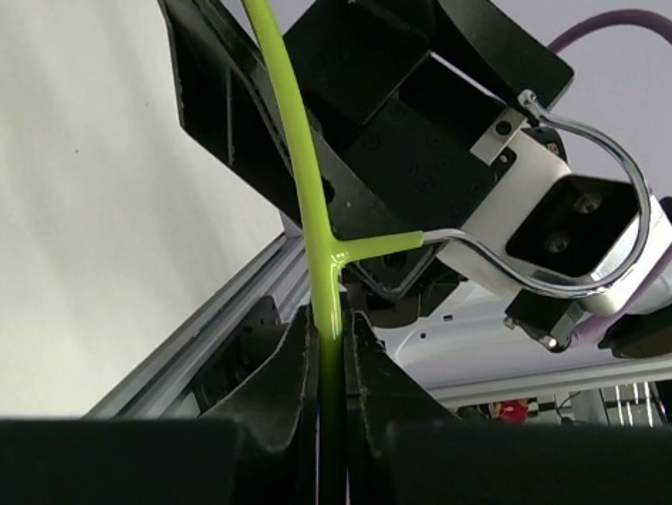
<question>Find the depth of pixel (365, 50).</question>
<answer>8.0 inches.</answer>
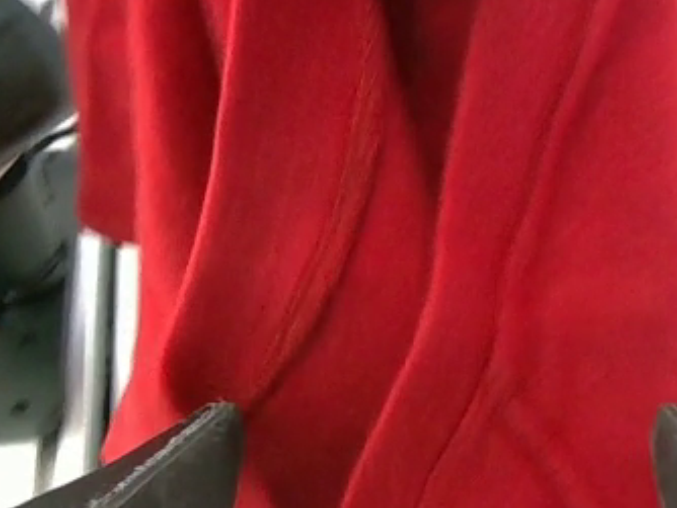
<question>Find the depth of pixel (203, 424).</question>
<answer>5.4 inches.</answer>
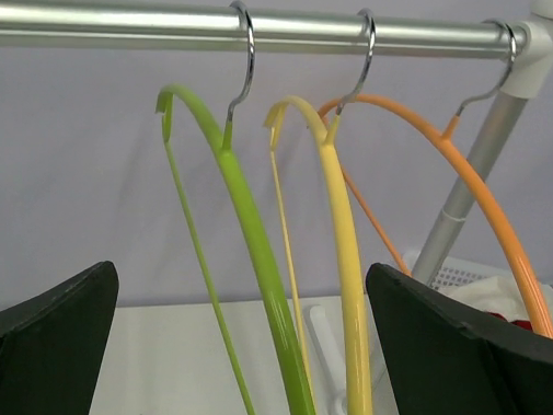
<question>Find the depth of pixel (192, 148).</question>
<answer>21.1 inches.</answer>
